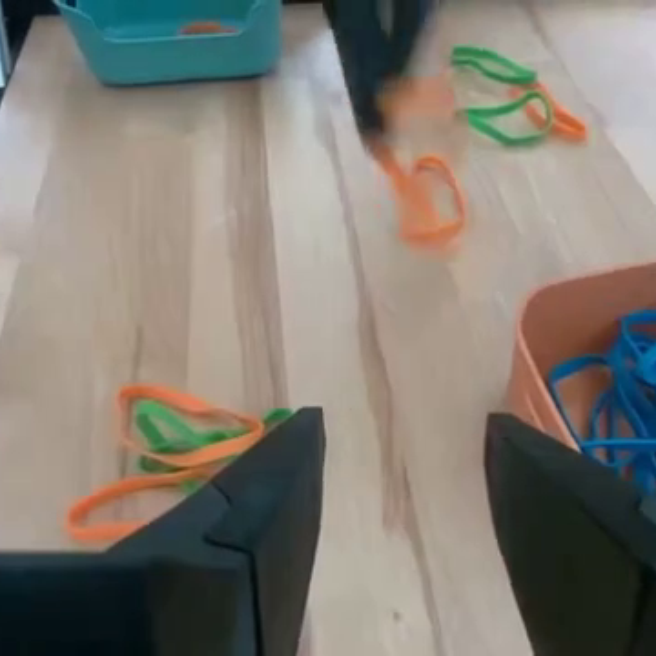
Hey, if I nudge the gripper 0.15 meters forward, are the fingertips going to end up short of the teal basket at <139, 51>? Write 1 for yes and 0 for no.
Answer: 1
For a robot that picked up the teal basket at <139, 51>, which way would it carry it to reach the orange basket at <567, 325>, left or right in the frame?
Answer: right
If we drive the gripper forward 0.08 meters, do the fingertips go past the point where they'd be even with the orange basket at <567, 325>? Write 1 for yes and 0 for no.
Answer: 0
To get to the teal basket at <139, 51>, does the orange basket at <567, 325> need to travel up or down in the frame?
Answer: up
